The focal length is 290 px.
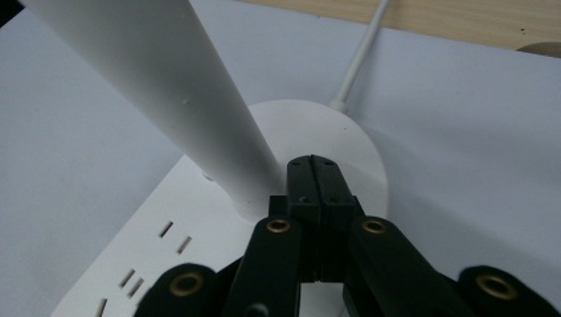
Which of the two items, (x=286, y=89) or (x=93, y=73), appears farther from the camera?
(x=93, y=73)

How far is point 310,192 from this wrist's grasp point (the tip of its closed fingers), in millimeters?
35

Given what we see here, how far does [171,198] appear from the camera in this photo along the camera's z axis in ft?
0.437

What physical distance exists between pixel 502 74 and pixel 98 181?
9.92 inches

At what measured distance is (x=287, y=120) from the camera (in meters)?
0.137

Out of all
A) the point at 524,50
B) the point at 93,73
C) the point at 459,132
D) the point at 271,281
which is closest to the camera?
the point at 271,281

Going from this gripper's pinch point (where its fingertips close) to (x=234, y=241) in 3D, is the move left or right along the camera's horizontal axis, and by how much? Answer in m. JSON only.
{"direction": "left", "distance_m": 0.027}

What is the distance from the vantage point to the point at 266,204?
0.090 metres

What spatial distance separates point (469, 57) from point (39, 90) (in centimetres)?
35.9

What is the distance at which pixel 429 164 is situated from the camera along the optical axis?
13.9cm

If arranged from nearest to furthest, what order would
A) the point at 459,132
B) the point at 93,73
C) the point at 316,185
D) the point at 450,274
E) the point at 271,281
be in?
the point at 271,281 → the point at 316,185 → the point at 450,274 → the point at 459,132 → the point at 93,73

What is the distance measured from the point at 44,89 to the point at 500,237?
368 mm

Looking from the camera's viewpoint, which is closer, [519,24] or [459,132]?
[459,132]

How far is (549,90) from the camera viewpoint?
0.140 meters

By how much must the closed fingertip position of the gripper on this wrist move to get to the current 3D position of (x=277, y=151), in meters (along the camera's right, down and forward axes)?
(-0.010, -0.010, 0.017)

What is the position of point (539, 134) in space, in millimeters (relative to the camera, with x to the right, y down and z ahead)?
(120, -11, 132)

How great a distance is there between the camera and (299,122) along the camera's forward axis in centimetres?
13.5

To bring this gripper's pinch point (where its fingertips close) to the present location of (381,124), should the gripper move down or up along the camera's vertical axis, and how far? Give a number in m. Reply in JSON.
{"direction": "up", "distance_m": 0.025}

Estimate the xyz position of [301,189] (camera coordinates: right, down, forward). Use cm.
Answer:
(0.6, 0.9, 7.9)

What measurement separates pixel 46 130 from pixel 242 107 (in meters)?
0.248

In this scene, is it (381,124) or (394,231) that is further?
(381,124)

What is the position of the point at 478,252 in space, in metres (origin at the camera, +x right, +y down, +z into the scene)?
(0.081, 0.039, 0.116)

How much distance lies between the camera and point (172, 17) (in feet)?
0.165

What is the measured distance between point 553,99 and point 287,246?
15.8cm

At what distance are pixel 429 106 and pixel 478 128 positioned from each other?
1.01 inches

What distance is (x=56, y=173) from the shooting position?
210 millimetres

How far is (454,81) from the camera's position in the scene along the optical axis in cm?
15.7
